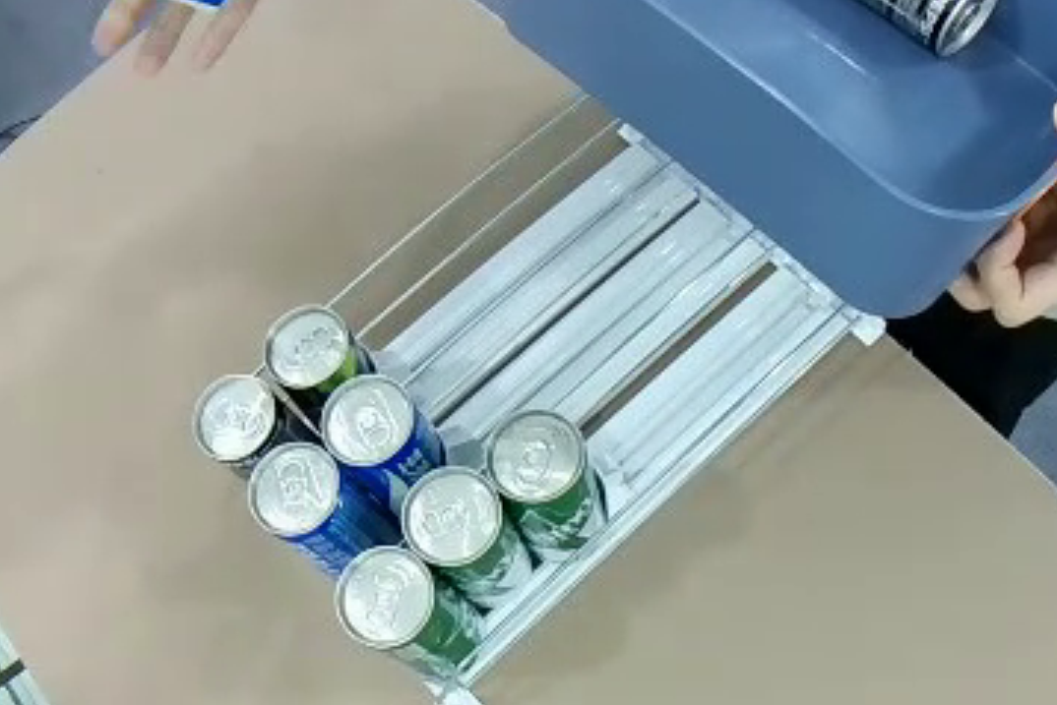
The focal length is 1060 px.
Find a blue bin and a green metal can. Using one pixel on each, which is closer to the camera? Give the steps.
Blue bin: pixel (789, 128), depth ≈ 39.3 cm
Green metal can: pixel (456, 526), depth ≈ 52.6 cm
Depths: 39.3 < 52.6
Closer: blue bin
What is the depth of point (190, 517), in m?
0.68
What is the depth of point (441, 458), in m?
0.62
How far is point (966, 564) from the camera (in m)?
0.66
